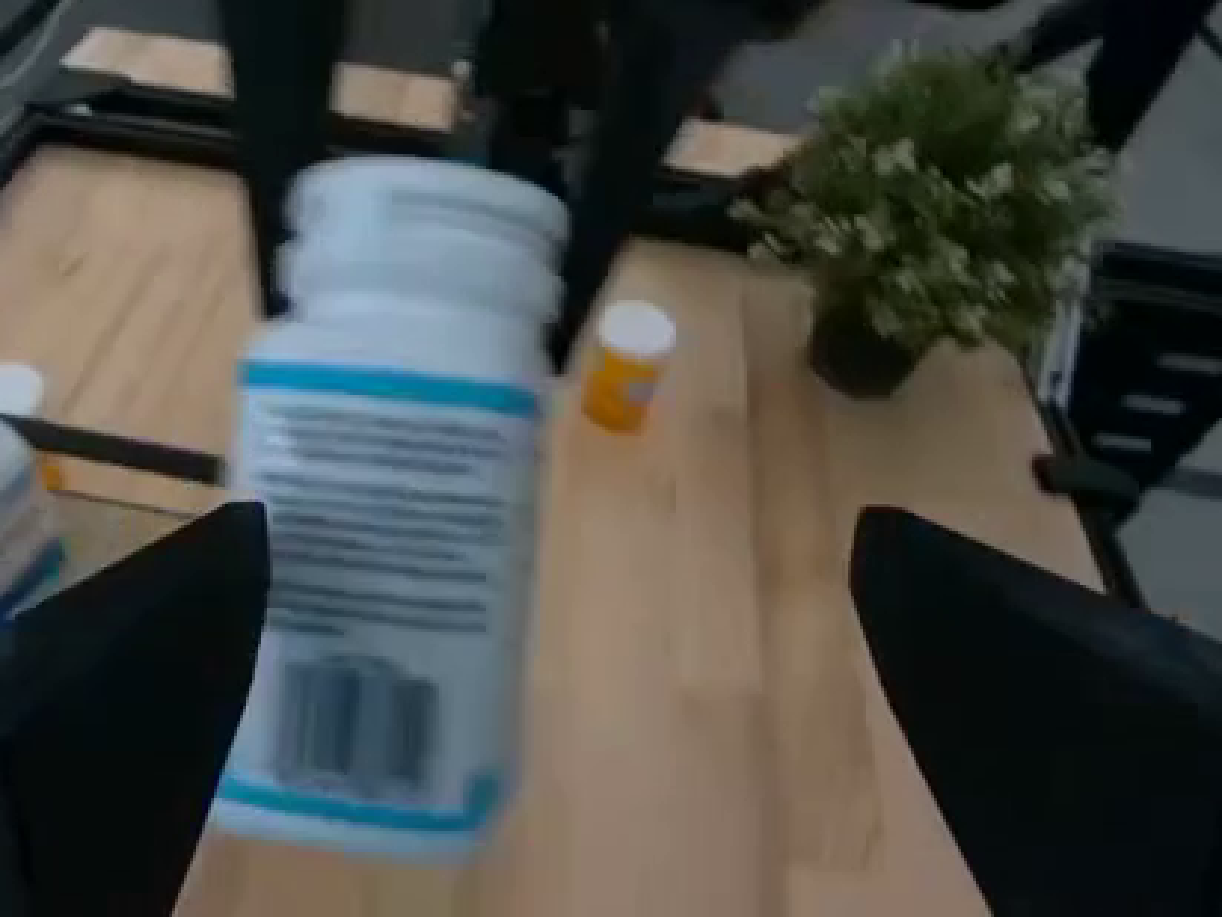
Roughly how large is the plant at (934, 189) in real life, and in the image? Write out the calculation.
True size: about 15.0 cm
Endpoints: (819, 121), (1072, 272)
Apparent size = sqrt((1072 - 819)^2 + (272 - 121)^2) = 295 px
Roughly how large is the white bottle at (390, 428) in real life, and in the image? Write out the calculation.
True size: about 8.1 cm
Endpoints: (352, 846), (416, 160)
Apparent size = sqrt((416 - 352)^2 + (846 - 160)^2) = 689 px
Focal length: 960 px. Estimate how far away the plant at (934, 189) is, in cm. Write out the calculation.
Depth = focal length * true size / apparent size = 960 * 15.0 / 295 = 48.8 cm
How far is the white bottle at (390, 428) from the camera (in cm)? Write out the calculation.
Depth = focal length * true size / apparent size = 960 * 8.1 / 689 = 11.3 cm
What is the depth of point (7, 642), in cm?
7.2
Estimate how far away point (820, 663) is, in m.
0.479
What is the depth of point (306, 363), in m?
0.113
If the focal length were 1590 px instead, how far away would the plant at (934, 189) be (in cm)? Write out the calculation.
Depth = focal length * true size / apparent size = 1590 * 15.0 / 295 = 80.8 cm
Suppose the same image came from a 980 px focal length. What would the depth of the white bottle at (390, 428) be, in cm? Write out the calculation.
Depth = focal length * true size / apparent size = 980 * 8.1 / 689 = 11.5 cm
